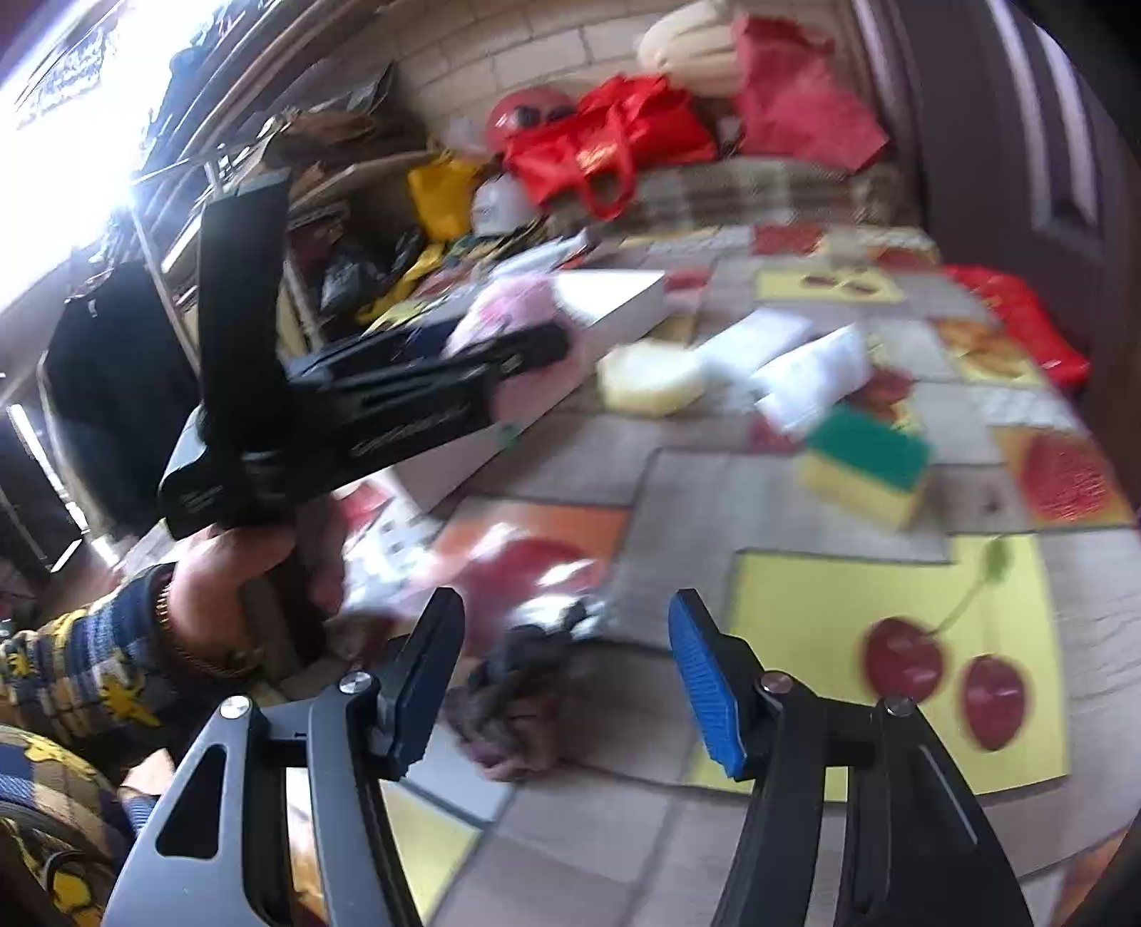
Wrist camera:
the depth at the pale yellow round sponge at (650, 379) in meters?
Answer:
0.255
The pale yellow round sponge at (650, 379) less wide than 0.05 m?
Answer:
No
